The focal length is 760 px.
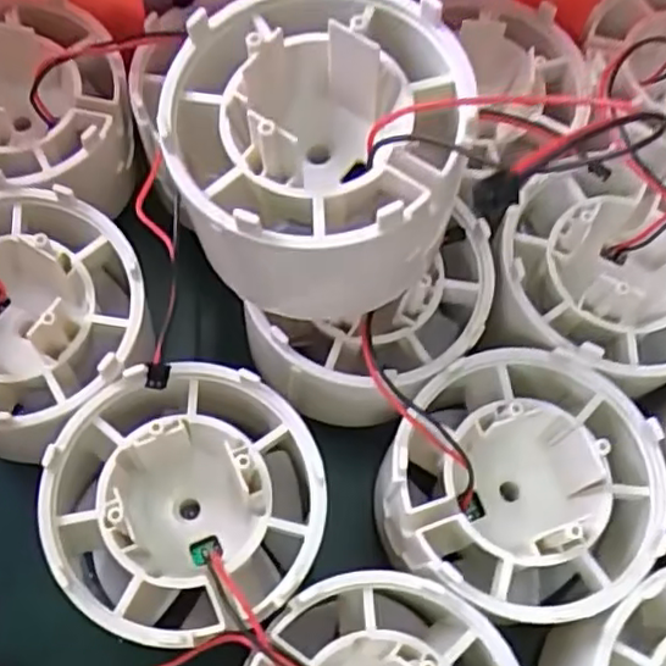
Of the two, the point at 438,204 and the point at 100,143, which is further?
the point at 100,143

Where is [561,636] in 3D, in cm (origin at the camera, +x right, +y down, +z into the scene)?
(4.1, 5.4, 13.5)

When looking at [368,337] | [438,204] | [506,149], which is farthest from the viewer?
[506,149]

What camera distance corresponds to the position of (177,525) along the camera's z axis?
0.15 m

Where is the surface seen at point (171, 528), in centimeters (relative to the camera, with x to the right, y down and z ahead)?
(-3.1, 3.8, 14.5)

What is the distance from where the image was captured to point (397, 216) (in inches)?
4.57

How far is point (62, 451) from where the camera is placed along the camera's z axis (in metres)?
0.14

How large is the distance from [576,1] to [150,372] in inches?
5.19

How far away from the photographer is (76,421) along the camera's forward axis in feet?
0.46

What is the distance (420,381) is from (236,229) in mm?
52

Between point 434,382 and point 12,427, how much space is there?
81 millimetres

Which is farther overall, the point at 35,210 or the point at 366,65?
the point at 35,210

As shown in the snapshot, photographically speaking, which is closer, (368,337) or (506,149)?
(368,337)

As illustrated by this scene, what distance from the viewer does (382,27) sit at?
0.14 meters

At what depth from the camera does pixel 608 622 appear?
135 millimetres

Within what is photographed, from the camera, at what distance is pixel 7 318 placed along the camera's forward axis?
16.1cm

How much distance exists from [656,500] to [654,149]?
3.10 inches

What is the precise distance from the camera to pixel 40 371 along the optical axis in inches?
5.71

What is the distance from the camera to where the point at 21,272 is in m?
0.16

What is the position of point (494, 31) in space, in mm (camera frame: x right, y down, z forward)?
(36, -68, 180)

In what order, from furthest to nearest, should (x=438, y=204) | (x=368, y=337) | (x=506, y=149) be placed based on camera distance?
(x=506, y=149)
(x=368, y=337)
(x=438, y=204)

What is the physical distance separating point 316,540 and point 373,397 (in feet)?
0.10

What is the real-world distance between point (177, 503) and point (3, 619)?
0.05 metres
